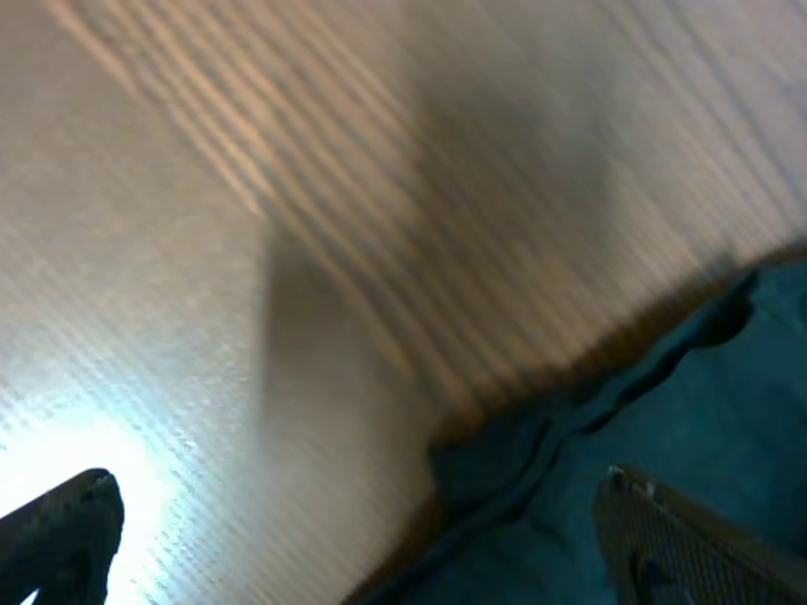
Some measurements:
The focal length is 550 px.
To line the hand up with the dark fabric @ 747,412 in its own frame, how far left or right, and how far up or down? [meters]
right 0.175 / down 0.080
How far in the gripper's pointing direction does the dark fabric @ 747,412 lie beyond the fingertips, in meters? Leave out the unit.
0.128
